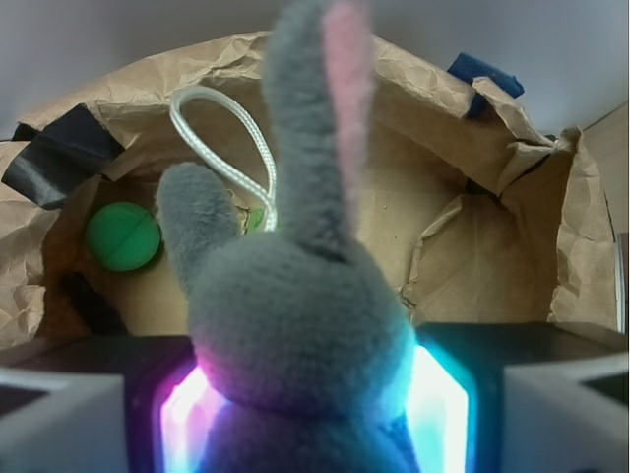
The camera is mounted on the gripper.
Which of these is closer to the viewer: point (x=213, y=58) or the green ball at (x=121, y=237)?

point (x=213, y=58)

I need to know if point (x=463, y=76) is closer than 6 inches to the camera. (yes/no)

yes

Please tell me the depth of point (x=19, y=27) as seen from the camera. I need it in inches. Number only.

5.5

Give me the range from the camera to point (x=35, y=265). I need it in inches. Number only.

4.6

